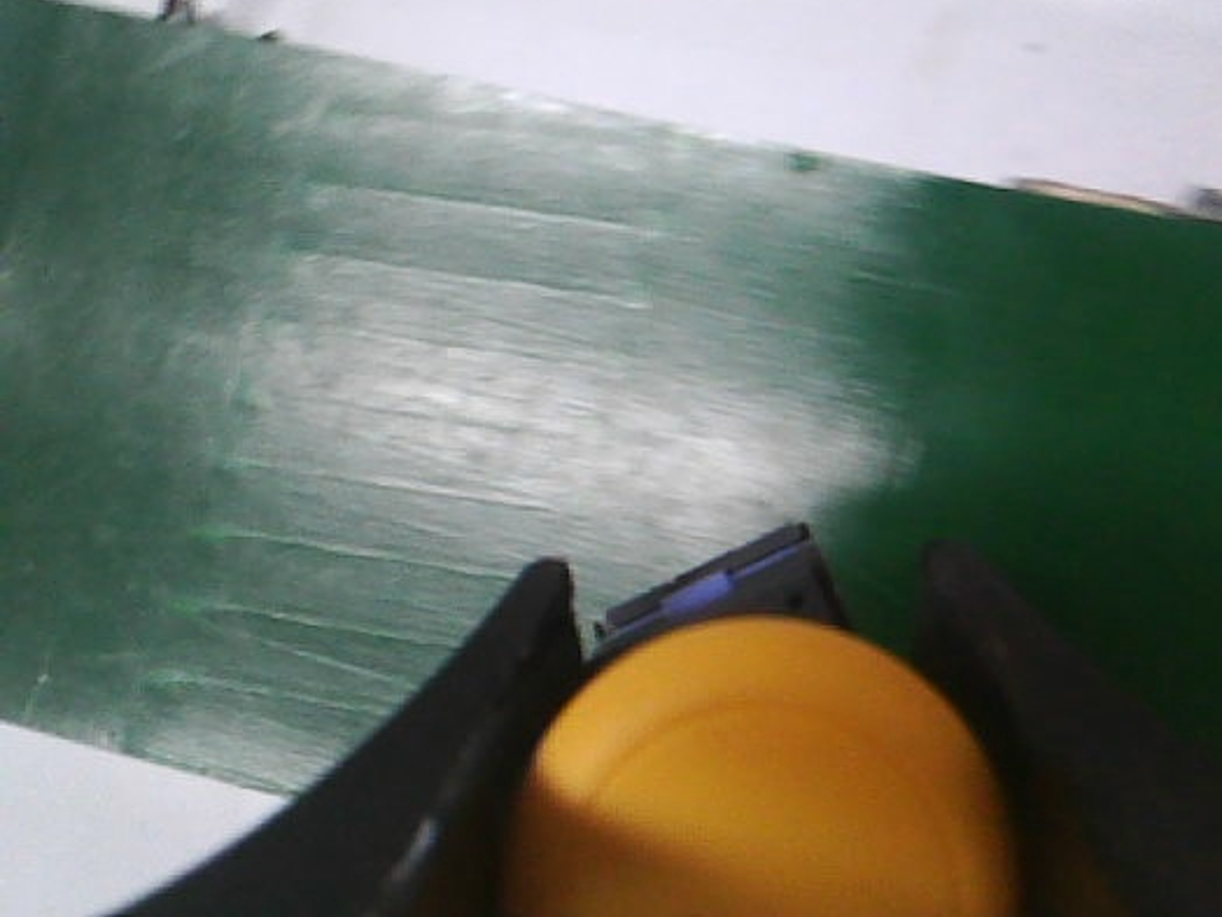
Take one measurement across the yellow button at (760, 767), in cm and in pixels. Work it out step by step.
Actual size ~ 3.3 cm
Edge pixels: (535, 767), (989, 767)
Size in pixels = 989 - 535 = 454 px
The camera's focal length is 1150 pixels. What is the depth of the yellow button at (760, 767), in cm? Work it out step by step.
Depth = focal length * actual size / size in pixels = 1150 * 3.3 / 454 = 8.4 cm
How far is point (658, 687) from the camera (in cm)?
8.7
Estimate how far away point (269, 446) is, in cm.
23.4
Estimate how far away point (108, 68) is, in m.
0.249
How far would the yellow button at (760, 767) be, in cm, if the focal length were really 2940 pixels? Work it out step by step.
Depth = focal length * actual size / size in pixels = 2940 * 3.3 / 454 = 21.4 cm
